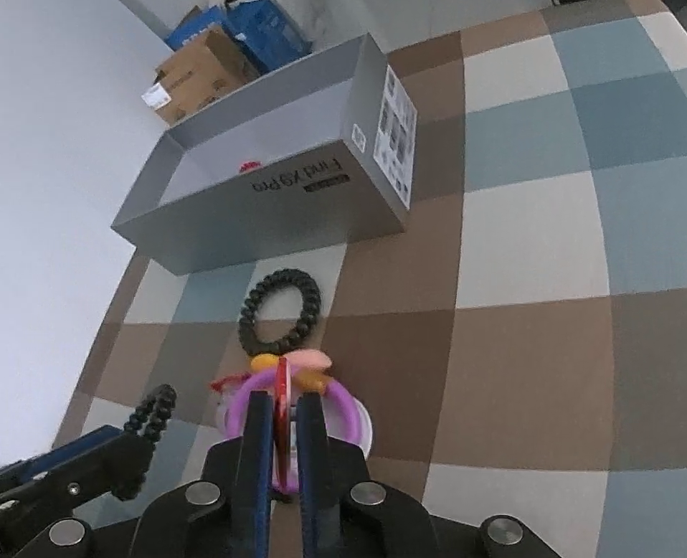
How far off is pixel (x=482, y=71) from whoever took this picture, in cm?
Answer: Roughly 24.3 cm.
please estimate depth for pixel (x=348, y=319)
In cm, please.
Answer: I'd estimate 20.0 cm.
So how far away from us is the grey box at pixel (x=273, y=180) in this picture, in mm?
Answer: Estimated at 195 mm.
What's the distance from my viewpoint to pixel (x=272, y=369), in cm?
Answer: It's 16.8 cm away.
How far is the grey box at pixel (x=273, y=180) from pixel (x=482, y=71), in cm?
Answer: approx 15.3 cm
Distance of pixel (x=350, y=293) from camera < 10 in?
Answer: yes
